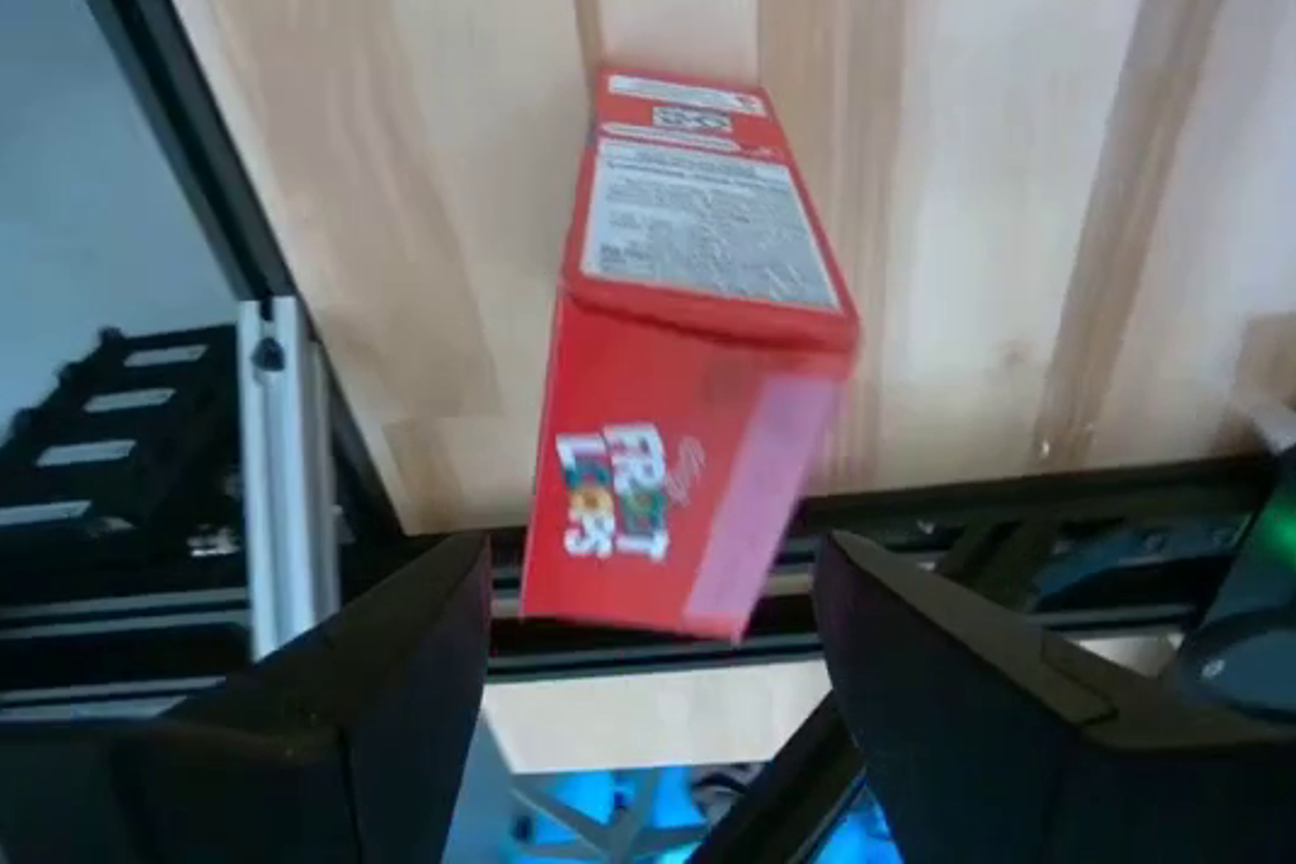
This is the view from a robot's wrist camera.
The fallen red cereal box @ [685, 355] measures 1.7 inches across.
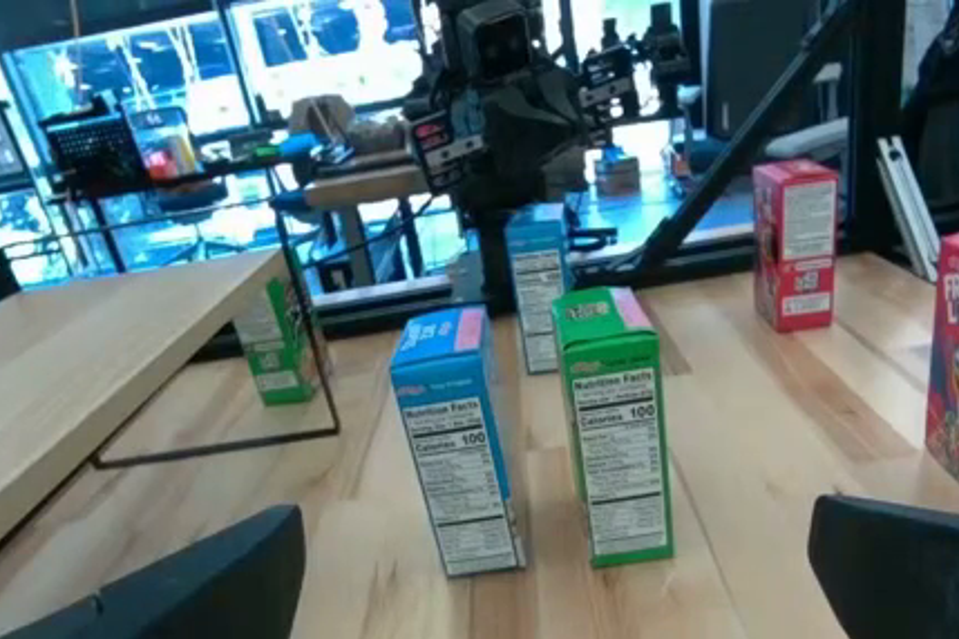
The blue box @ [457, 439] measures 1.7 inches across.
